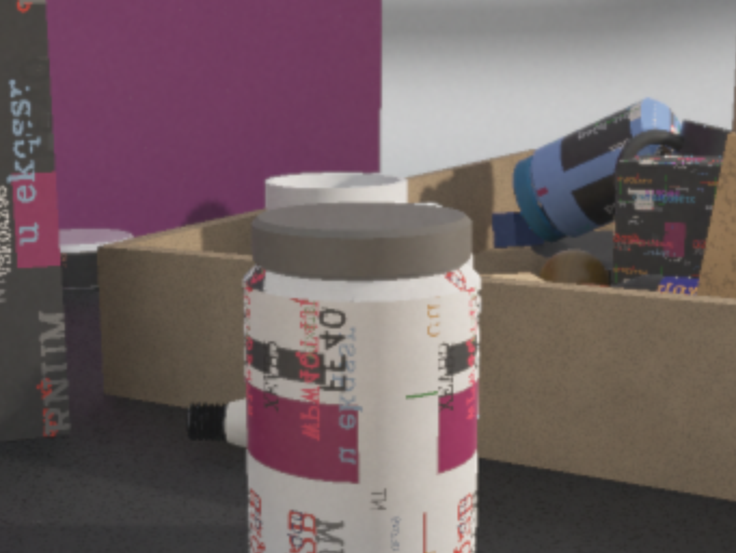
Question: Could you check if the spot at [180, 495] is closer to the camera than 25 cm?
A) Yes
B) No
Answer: B

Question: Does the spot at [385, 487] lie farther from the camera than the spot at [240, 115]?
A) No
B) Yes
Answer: A

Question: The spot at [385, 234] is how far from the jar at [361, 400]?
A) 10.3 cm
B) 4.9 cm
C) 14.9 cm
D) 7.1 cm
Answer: B

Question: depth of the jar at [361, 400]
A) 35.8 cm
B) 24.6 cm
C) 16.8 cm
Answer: A

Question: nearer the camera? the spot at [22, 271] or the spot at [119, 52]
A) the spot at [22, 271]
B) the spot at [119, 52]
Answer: A

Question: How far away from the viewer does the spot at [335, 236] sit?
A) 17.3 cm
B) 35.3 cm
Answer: B

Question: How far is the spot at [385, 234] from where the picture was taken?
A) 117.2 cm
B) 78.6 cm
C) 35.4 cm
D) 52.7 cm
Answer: C

